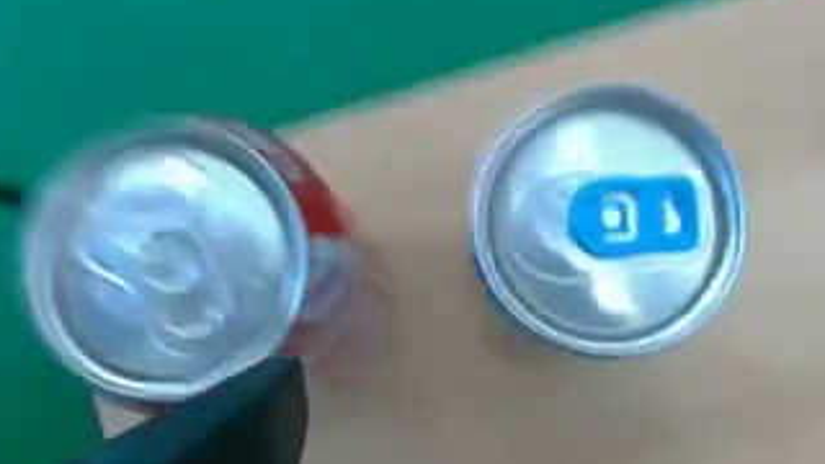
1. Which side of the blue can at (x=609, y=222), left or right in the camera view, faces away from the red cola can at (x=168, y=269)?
right
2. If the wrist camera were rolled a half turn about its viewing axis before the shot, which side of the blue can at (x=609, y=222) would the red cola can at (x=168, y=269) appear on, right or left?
right
